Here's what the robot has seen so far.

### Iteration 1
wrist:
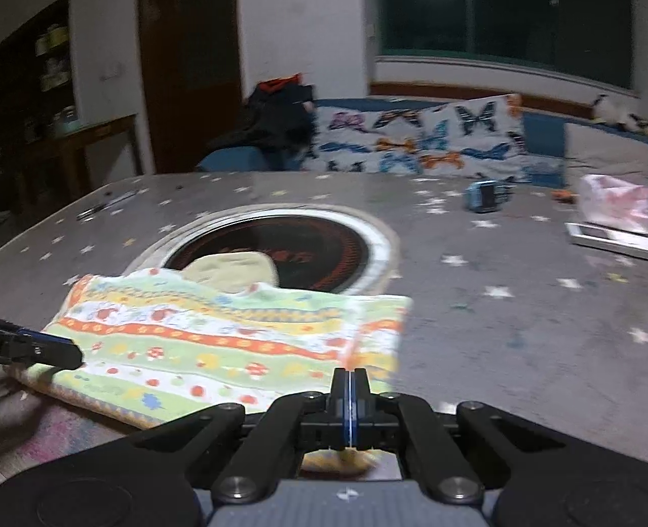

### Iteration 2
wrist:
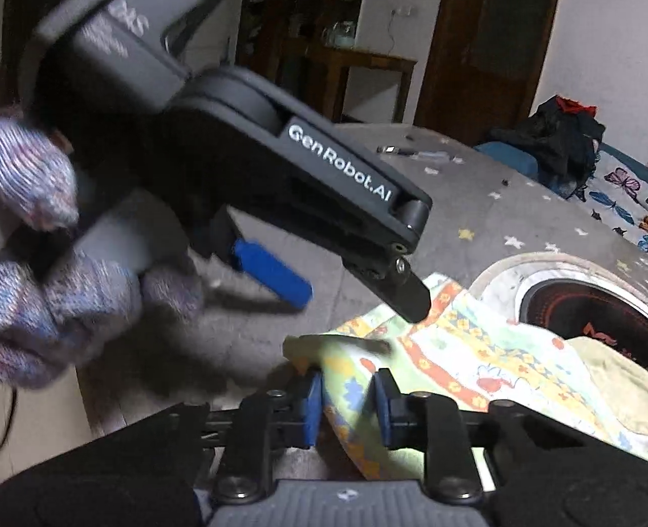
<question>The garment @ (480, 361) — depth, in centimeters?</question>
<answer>approx. 19.3 cm</answer>
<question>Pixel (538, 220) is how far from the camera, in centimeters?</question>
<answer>approx. 44.9 cm</answer>
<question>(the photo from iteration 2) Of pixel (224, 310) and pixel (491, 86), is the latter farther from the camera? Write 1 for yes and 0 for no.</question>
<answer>1</answer>
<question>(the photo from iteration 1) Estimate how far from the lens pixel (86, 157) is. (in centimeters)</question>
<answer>approx. 276.7 cm</answer>
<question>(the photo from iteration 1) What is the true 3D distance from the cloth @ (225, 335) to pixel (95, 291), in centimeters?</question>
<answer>approx. 17.5 cm</answer>
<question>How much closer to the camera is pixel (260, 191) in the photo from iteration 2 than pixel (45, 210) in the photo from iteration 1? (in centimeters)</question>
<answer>283.9 cm</answer>
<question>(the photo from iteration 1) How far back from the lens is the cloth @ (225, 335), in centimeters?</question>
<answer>approx. 25.7 cm</answer>
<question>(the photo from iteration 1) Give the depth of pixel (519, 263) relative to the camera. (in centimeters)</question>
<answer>approx. 36.3 cm</answer>
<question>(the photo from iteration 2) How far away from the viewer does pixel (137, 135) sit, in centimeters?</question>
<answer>approx. 10.9 cm</answer>
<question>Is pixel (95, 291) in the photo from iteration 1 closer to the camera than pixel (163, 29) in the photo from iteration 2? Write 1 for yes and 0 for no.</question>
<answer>0</answer>
